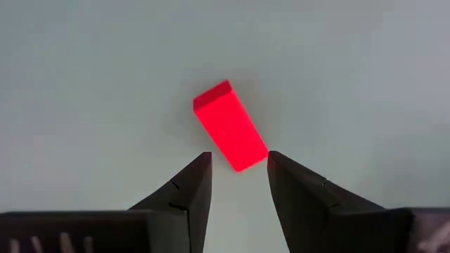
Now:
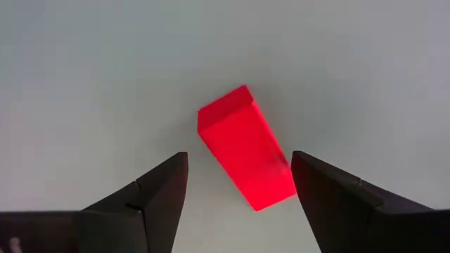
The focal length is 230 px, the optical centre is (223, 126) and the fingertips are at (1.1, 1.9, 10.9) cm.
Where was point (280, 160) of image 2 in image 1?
[255, 134]
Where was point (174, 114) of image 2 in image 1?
[176, 102]
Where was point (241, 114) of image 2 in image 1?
[225, 99]
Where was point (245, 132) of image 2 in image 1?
[228, 112]
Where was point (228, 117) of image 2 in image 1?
[216, 101]
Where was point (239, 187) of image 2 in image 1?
[225, 155]
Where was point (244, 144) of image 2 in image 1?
[228, 120]
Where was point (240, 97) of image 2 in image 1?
[224, 89]
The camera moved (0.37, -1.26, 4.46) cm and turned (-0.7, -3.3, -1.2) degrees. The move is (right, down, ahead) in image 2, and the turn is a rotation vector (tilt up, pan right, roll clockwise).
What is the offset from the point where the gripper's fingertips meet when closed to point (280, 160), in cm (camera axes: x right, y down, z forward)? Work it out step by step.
Match in image 1: (255, 134)
Lens distortion: small
Corrected for the turn = (255, 134) rotated by (0.7, 3.3, 1.2) degrees = (268, 132)
Shift in y = 132 - 160 = -28 px
Pixels from centre = 132 - 126 = 6 px
Depth = (focal length × move down - pixels from centre × move ahead) / shift = (230 × (-1.26) - 6 × 4.46) / (-28) = (-289.8 - 26.76) / (-28) = -316.56 / (-28) = 11.3 cm
Right of the camera = (x - centre x) × depth / focal length = (280 - 223) × 11.3 / 230 = 2.8 cm
Down from the camera = (y - centre y) × depth / focal length = (160 - 126) × 11.3 / 230 = 1.7 cm
Offset = (right, down, depth) - fingertips = (2.8, 1.7, 11.3) - (1.1, 1.9, 10.9) = (1.7, -0.2, 0.4) cm
Between the fingers? yes
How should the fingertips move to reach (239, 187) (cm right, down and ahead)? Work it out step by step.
Match in image 1: (225, 155)
Lens distortion: small
Corrected for the turn = (225, 155) rotated by (0.7, 3.3, 1.2) degrees = (238, 152)
Shift in y = 152 - 187 = -35 px
Pixels from centre = 152 - 126 = 26 px
Depth = (focal length × move down - pixels from centre × move ahead) / shift = (230 × (-1.26) - 26 × 4.46) / (-35) = (-289.8 - 115.96) / (-35) = -405.76 / (-35) = 11.6 cm
Right of the camera = (x - centre x) × depth / focal length = (239 - 223) × 11.6 / 230 = 0.8 cm
Down from the camera = (y - centre y) × depth / focal length = (187 - 126) × 11.6 / 230 = 3.1 cm
Offset = (right, down, depth) - fingertips = (0.8, 3.1, 11.6) - (1.1, 1.9, 10.9) = (-0.3, 1.2, 0.7) cm
Between the fingers? maybe
